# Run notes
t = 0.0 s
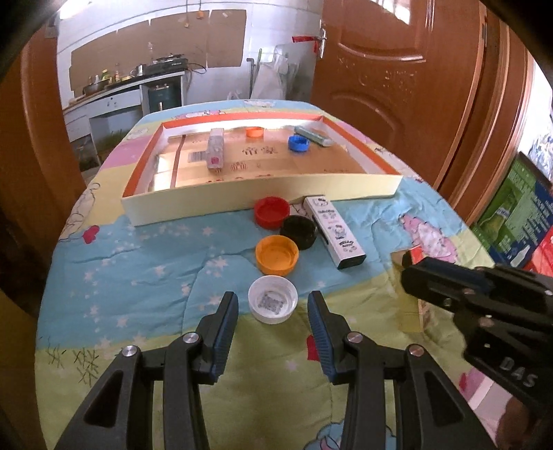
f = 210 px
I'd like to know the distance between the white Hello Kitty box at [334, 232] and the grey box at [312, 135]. Approximately 21.6 cm.
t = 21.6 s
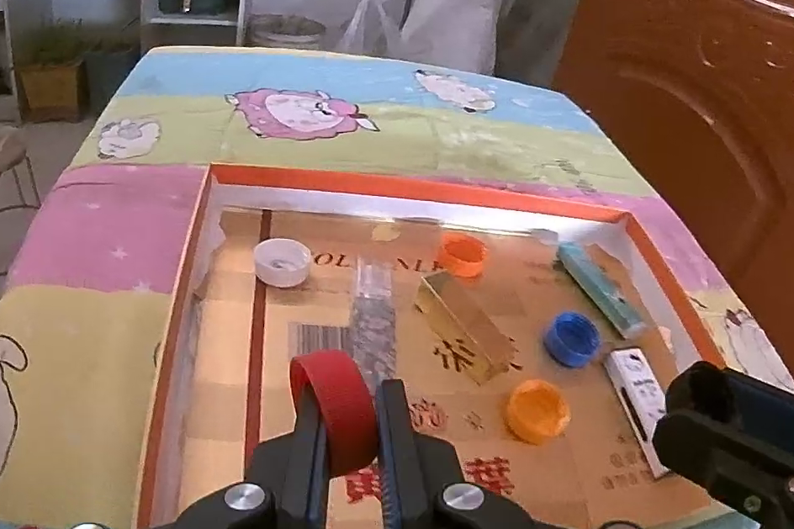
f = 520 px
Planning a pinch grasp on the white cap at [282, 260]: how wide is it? Approximately 3.1 cm.
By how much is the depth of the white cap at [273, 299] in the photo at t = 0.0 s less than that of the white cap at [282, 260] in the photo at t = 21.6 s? 13.8 cm.
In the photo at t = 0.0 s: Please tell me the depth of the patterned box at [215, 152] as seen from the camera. Approximately 22.0 cm.
